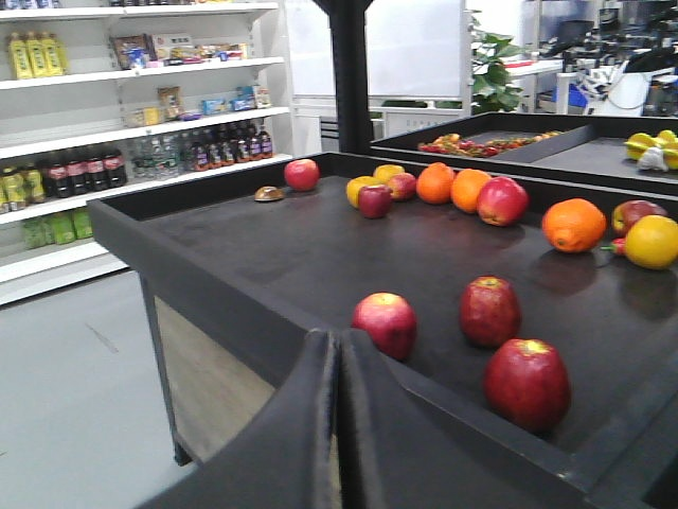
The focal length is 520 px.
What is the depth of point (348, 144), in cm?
158.8
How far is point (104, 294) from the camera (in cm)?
257.9
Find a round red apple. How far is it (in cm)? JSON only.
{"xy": [502, 198], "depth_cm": 101.7}
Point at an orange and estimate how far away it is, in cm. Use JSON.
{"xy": [573, 225], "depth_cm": 86.0}
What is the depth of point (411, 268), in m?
0.885
